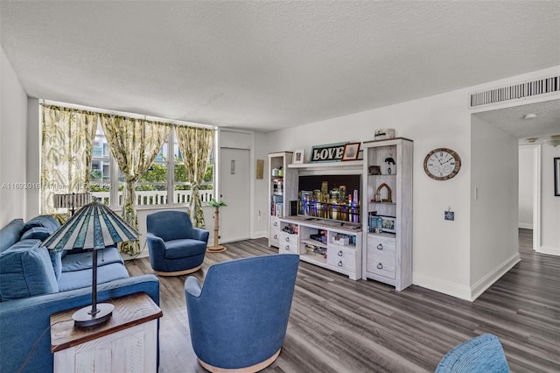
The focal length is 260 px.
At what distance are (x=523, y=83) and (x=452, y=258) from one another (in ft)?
7.08

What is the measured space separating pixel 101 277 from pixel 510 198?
602 centimetres

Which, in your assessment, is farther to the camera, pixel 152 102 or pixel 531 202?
pixel 531 202

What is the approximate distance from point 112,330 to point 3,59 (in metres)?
2.83

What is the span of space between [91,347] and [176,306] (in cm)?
168

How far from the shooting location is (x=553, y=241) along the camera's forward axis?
5.29 m

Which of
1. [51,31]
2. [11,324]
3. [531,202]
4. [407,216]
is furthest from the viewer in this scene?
[531,202]

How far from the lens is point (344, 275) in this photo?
4090 mm

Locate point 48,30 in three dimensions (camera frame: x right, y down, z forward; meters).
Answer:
(-1.88, -1.27, 2.14)

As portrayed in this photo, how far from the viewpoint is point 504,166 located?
4.21 metres

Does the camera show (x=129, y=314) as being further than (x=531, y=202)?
No

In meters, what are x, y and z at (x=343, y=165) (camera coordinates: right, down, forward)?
(1.08, -0.35, 4.51)

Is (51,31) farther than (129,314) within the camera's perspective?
Yes

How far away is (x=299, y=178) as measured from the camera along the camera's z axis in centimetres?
552

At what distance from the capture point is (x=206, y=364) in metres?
2.00

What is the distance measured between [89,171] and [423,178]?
528 centimetres

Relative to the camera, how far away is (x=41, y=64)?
9.13 feet

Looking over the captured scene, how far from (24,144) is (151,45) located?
290 centimetres

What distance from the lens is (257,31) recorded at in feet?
7.00

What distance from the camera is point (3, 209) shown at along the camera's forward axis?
2.61 m

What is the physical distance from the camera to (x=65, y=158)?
4.25 m

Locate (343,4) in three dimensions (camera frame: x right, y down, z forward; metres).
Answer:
(0.43, -1.24, 1.80)

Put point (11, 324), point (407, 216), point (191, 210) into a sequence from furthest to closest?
point (191, 210) → point (407, 216) → point (11, 324)
